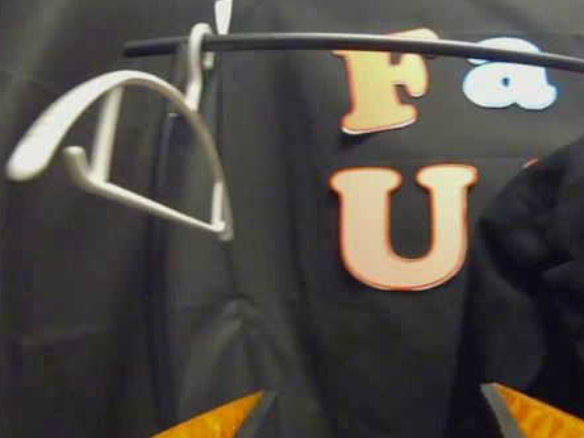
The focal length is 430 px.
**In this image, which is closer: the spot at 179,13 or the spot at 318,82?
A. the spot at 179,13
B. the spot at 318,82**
A.

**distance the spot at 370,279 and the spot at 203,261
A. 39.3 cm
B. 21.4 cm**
A.

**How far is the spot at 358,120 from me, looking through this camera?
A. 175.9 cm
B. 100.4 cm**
B.

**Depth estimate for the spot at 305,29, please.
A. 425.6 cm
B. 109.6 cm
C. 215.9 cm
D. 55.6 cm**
B.

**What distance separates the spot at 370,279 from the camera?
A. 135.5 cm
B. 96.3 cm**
B.

